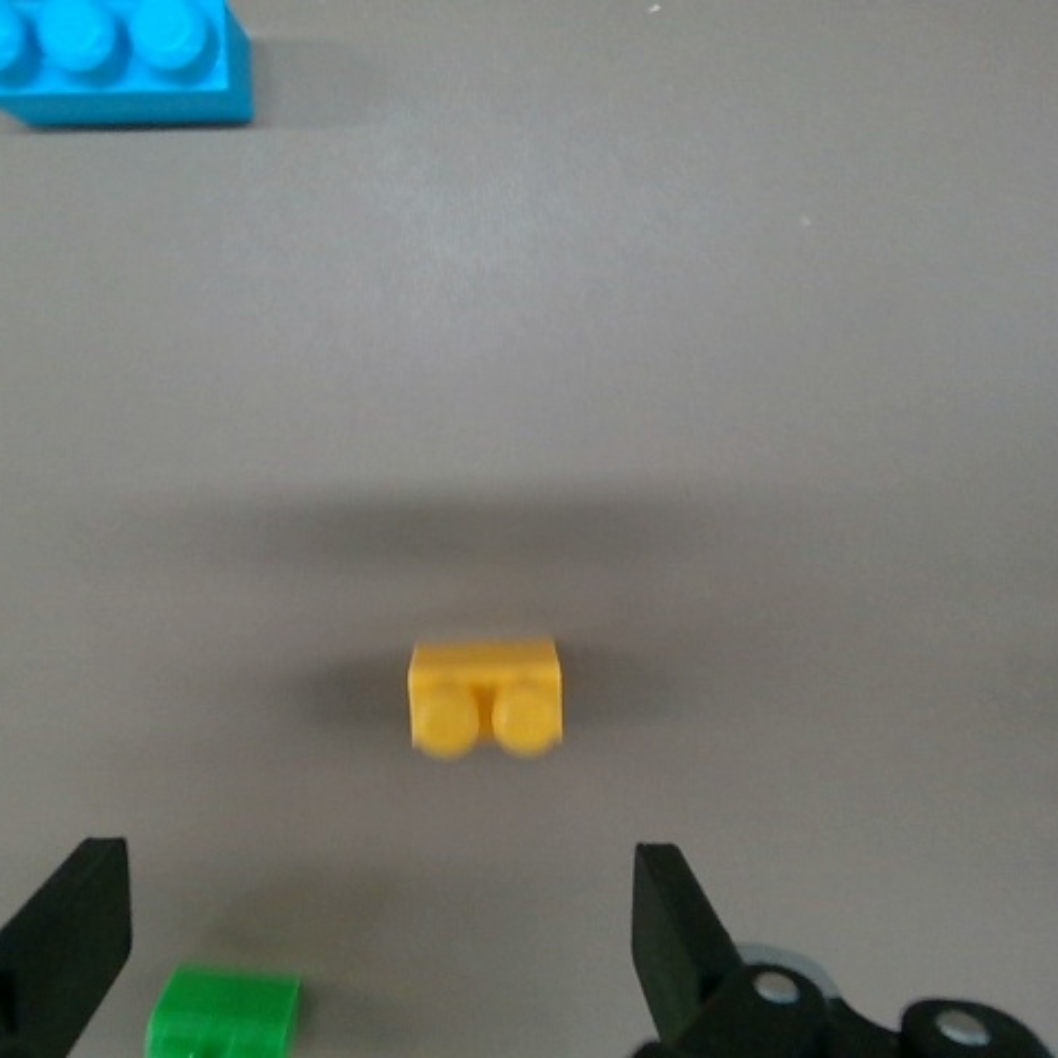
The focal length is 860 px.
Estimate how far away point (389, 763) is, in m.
0.394
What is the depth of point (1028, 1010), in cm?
41.2
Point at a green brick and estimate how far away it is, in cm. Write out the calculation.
Position in the image: (214, 1012)
Opposite edges: (155, 1011), (296, 1011)
Apparent size = 296 − 155 = 141 px
True size ≈ 6.4 cm
Depth = focal length × true size / apparent size = 860 × 6.4 / 141 = 39.0 cm
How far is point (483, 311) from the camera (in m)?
0.354
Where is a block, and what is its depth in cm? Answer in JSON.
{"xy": [47, 60], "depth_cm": 30.1}
